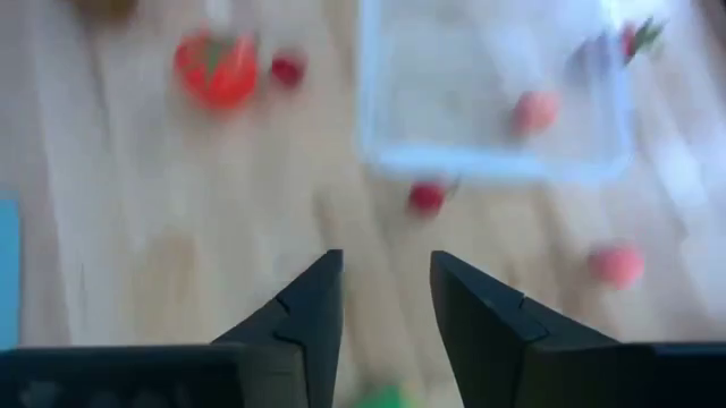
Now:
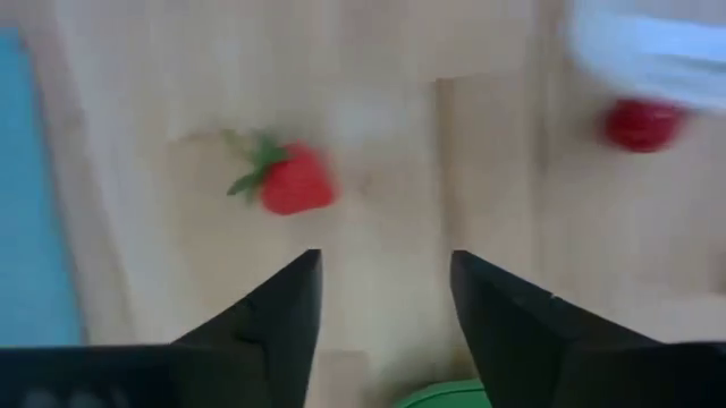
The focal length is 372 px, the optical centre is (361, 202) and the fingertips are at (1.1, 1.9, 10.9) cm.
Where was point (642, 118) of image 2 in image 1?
[423, 190]
